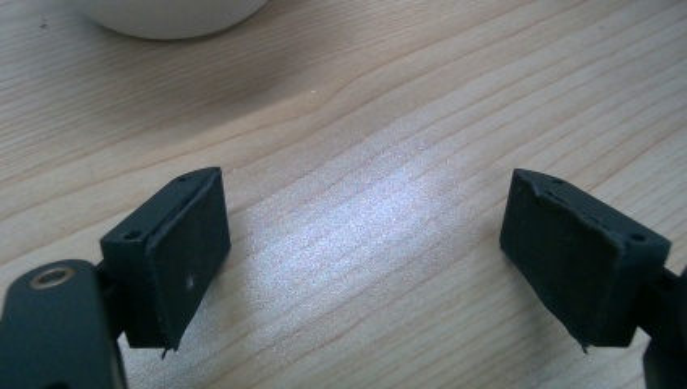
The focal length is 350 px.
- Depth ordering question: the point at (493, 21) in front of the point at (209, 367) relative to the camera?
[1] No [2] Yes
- 1
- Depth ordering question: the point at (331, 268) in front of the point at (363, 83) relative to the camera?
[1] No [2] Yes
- 2
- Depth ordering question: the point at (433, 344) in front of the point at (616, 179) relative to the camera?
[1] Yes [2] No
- 1
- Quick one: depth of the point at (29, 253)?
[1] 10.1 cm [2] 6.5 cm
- 1
